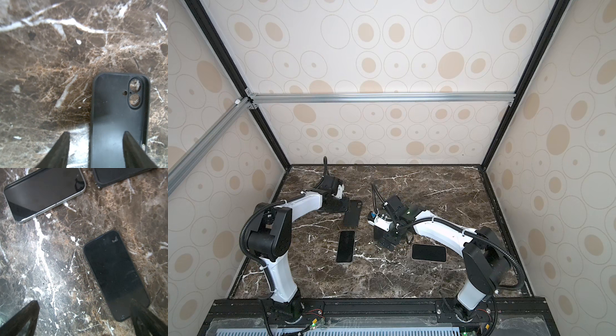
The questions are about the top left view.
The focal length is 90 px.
Aligning the TCP with the phone case at (116,116) requires a shift to the right.
